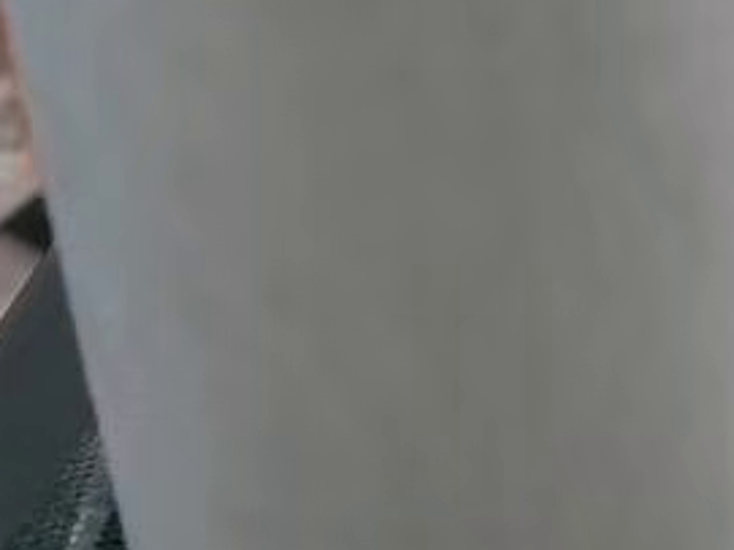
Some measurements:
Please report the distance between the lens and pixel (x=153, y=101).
In this image, the depth of pixel (x=153, y=101) is roughly 5.7cm.
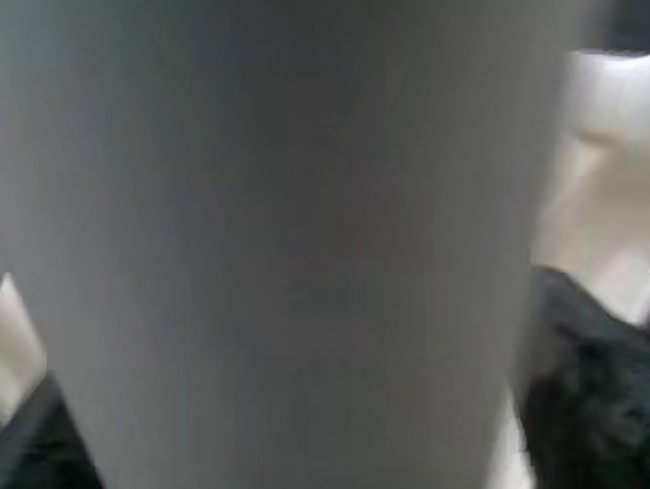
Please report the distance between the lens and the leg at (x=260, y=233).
In this image, the depth of the leg at (x=260, y=233) is roughly 4.5cm.
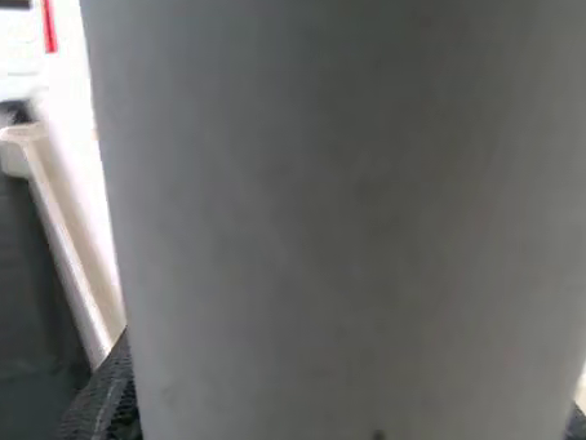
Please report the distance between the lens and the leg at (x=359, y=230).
In this image, the depth of the leg at (x=359, y=230) is roughly 4.6cm.
